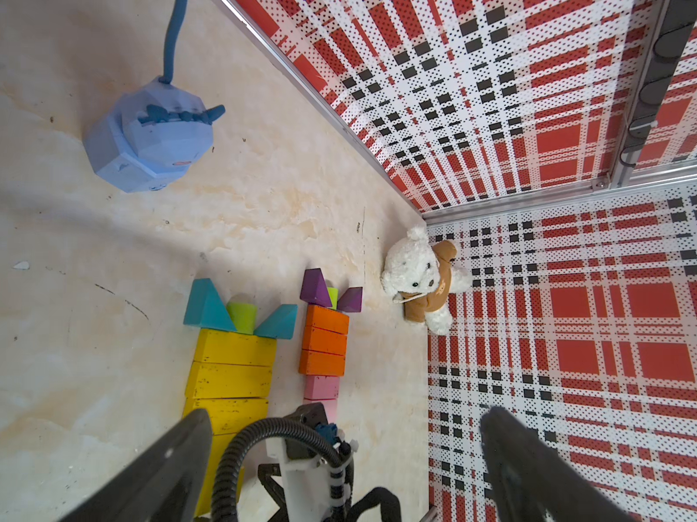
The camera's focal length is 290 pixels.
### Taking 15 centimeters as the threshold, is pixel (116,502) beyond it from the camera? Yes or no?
no

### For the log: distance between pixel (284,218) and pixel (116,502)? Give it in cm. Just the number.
36.0

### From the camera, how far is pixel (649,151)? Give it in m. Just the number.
0.599

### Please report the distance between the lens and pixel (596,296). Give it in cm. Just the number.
68.4

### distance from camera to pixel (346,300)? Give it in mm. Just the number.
485

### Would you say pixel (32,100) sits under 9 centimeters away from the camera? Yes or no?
no

